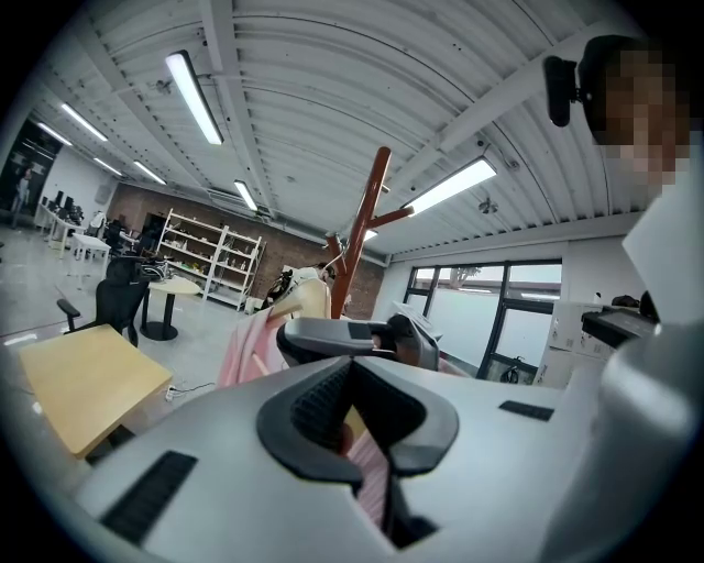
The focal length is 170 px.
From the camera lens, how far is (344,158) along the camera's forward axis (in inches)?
72.07

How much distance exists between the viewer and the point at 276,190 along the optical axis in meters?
3.164

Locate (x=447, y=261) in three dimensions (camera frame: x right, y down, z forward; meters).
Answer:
(2.193, -0.440, 3.548)

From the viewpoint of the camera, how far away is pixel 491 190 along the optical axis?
1.476 meters

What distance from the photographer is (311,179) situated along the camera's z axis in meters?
2.491

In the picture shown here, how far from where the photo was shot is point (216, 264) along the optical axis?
3.663 meters

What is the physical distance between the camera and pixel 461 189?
4.117ft

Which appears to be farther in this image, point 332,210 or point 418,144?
point 332,210

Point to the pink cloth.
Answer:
[374, 485]

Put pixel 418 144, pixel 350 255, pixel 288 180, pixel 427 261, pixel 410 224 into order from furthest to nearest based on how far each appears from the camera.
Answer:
pixel 427 261 → pixel 410 224 → pixel 288 180 → pixel 418 144 → pixel 350 255

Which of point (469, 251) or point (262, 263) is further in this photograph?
point (262, 263)

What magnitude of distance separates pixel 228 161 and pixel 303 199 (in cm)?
167.9

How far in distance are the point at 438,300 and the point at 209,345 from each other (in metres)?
4.605

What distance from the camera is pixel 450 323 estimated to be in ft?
10.478

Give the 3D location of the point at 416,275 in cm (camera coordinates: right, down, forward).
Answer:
(185.9, -13.4, 467.4)

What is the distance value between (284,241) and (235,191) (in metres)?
1.861

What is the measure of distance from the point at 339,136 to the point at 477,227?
2.482m

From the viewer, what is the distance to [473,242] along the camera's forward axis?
2.725m
